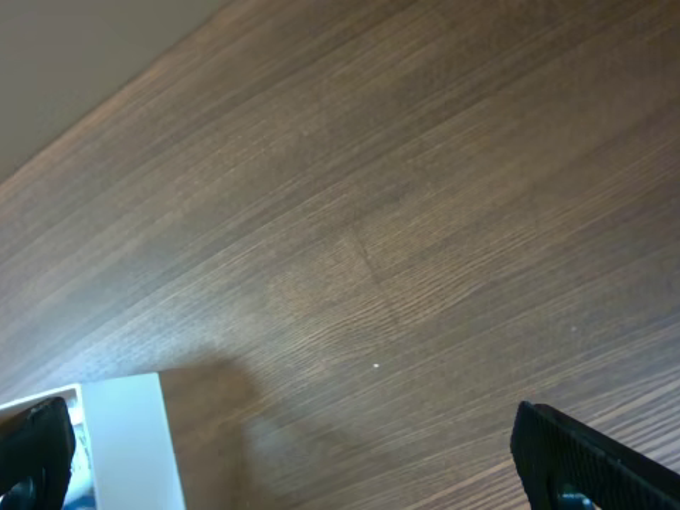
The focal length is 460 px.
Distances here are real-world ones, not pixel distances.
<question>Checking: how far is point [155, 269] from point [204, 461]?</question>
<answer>189 mm</answer>
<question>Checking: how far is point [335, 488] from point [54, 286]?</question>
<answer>359 mm</answer>
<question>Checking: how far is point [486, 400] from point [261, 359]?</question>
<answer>192 mm</answer>
